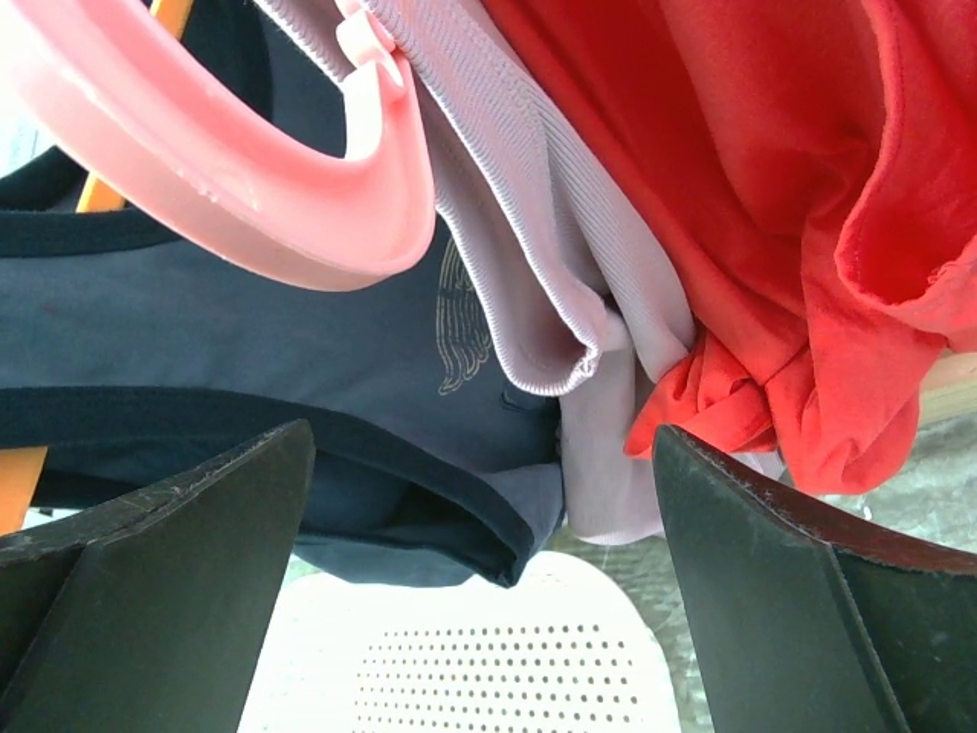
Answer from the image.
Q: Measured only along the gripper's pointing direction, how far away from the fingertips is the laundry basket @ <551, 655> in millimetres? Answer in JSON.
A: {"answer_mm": 29}
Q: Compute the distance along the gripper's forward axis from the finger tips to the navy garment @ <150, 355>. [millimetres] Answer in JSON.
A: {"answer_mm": 45}
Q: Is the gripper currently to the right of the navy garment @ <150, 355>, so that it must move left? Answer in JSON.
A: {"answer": true}
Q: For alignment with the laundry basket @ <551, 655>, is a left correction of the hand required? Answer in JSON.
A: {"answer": false}
